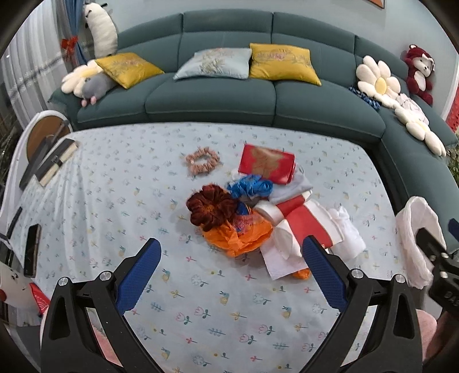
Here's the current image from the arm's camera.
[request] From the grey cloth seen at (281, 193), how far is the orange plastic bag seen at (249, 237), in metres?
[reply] 0.087 m.
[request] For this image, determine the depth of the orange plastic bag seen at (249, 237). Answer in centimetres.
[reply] 26.0 cm.
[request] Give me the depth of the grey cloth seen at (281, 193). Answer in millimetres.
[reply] 276 mm.
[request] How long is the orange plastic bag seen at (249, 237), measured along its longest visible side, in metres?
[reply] 0.090 m.
